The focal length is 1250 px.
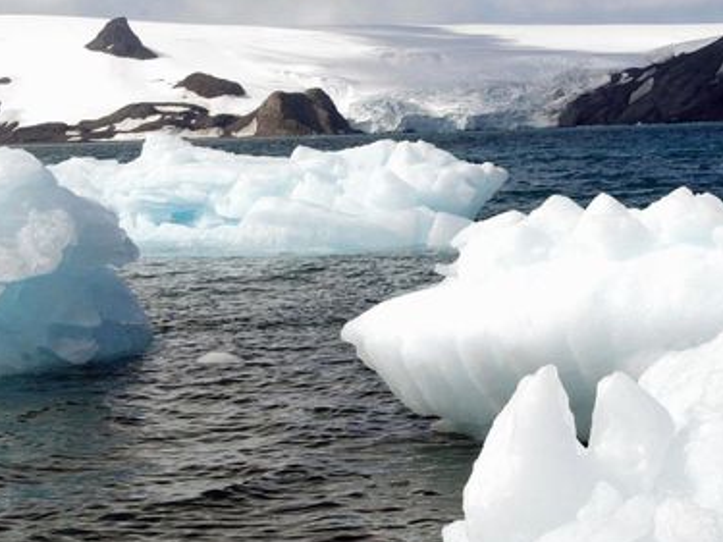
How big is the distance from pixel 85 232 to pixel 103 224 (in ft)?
0.84

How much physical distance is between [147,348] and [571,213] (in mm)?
6153

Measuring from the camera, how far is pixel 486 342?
27.5ft

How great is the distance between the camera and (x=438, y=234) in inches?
903

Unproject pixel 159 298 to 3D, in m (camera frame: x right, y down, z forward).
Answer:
(-2.93, 0.39, 18.42)

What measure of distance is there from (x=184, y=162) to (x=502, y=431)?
81.9 ft

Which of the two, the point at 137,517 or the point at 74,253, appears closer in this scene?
the point at 137,517

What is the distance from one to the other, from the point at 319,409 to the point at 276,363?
2.31m

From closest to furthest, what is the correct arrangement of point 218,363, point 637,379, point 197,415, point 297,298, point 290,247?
1. point 637,379
2. point 197,415
3. point 218,363
4. point 297,298
5. point 290,247

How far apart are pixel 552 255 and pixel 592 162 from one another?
50.3 meters

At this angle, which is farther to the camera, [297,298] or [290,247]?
[290,247]

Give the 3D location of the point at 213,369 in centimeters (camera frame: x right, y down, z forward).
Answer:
(-148, 98, 1271)

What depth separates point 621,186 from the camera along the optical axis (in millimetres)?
42314

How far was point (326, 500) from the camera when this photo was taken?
26.4ft

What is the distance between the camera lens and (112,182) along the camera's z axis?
27.6 meters

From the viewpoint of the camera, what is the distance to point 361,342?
30.5ft

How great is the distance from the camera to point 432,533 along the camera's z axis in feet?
23.6

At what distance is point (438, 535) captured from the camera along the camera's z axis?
7134mm

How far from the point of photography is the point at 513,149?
77277mm

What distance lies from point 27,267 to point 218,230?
1196 cm

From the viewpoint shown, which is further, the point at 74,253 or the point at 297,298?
the point at 297,298

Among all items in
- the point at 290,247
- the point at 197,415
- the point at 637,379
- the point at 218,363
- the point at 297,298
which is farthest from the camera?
the point at 290,247

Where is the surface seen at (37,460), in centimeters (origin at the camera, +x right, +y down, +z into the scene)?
(-240, 140, 950)
